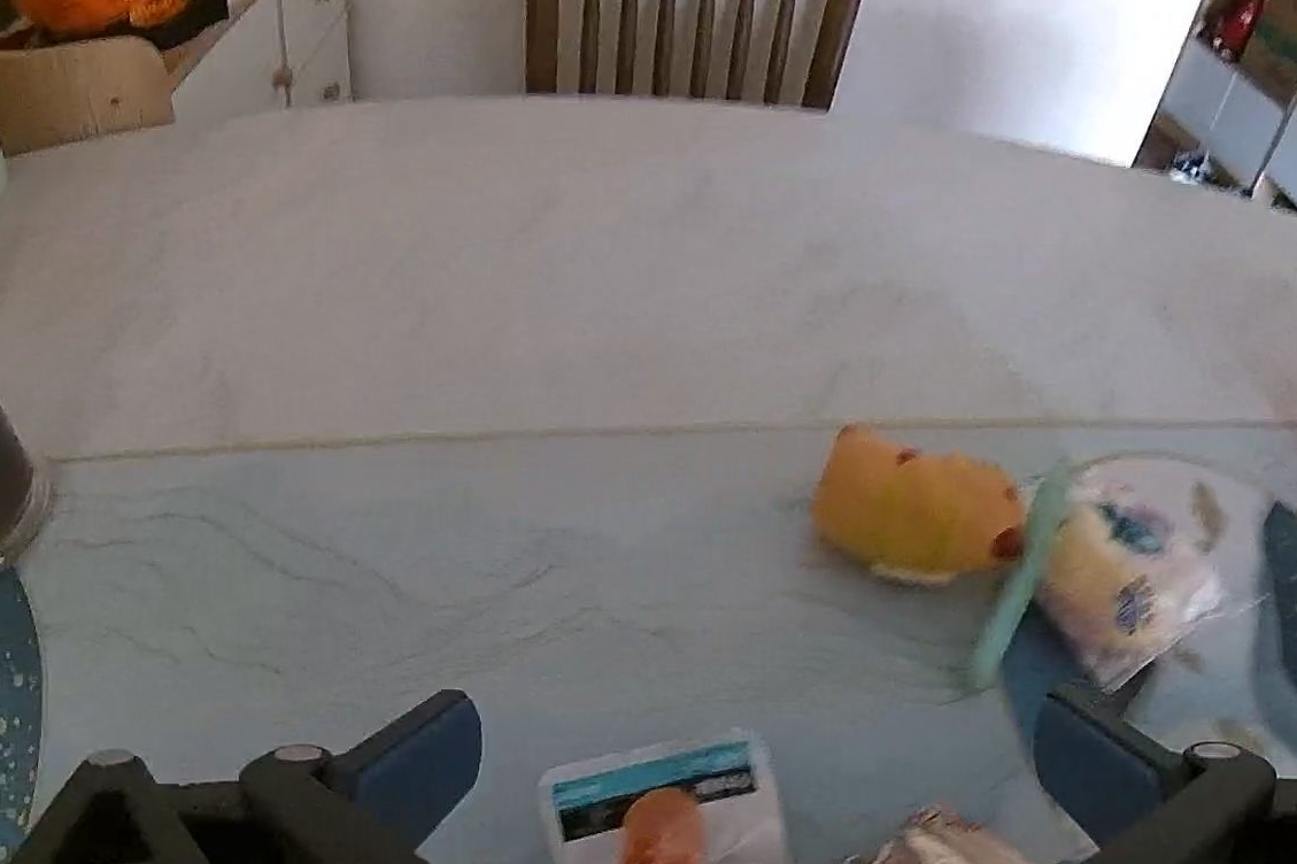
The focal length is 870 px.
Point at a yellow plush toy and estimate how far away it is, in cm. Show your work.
Location: (917, 517)
Edge pixels: (818, 486), (1021, 543)
Size in pixels = √((1021 - 818)² + (543 - 486)²) = 211 px
Real size ≈ 7.5 cm
Depth = focal length · real size / size in pixels = 870 · 7.5 / 211 = 30.9 cm
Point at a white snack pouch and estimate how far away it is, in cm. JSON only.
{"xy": [668, 839], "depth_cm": 22.8}
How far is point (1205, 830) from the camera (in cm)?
7.4
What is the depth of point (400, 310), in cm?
37.2
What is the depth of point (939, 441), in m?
0.376
